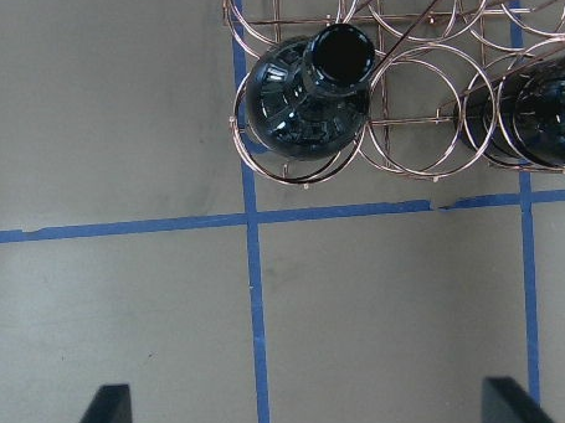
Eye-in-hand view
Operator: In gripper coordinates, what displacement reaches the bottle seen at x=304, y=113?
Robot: Right by 0.4 in, then up by 3.2 in, then forward by 6.1 in
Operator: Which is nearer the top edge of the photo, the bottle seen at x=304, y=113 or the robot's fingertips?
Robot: The bottle seen at x=304, y=113
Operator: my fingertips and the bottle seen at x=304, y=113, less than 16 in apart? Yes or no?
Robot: Yes
